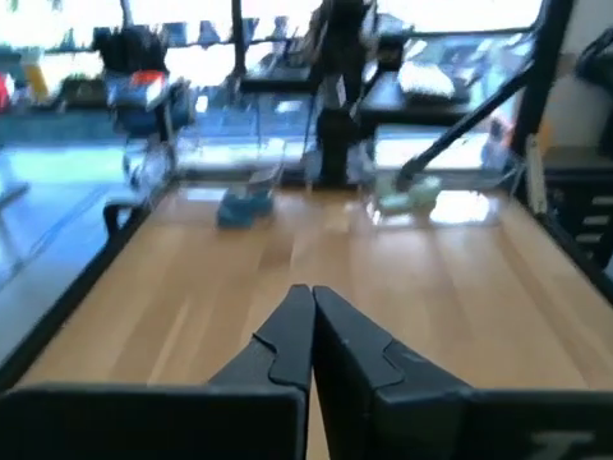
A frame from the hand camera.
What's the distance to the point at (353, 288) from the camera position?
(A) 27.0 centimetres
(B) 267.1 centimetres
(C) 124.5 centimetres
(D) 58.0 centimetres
D
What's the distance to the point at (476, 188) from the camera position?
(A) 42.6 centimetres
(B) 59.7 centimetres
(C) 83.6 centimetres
C
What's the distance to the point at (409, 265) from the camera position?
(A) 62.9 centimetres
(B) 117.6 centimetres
A
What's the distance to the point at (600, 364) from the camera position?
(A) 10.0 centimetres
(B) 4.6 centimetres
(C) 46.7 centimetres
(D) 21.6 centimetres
C
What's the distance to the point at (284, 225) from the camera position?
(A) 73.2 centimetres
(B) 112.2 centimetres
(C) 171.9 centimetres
A
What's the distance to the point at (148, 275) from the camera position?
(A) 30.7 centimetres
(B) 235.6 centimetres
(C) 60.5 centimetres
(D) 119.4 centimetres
C
